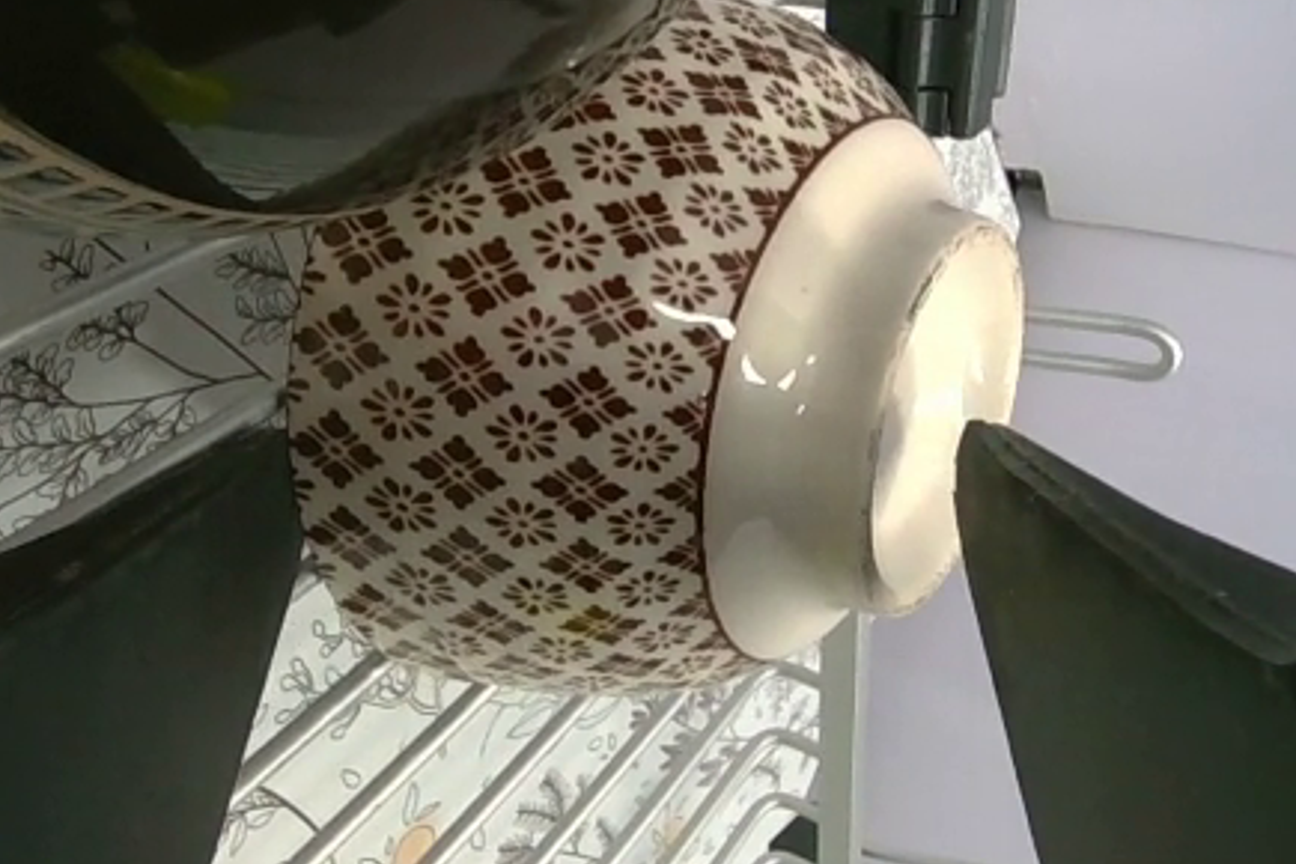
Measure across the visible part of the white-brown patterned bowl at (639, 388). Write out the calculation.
Actual span: about 9.2 cm
Edges: (335, 592), (955, 206)
Span in the image = sqrt((955 - 335)^2 + (592 - 206)^2) = 730 px
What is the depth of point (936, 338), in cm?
14.0
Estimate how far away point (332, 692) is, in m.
0.22
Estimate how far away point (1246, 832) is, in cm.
7.8
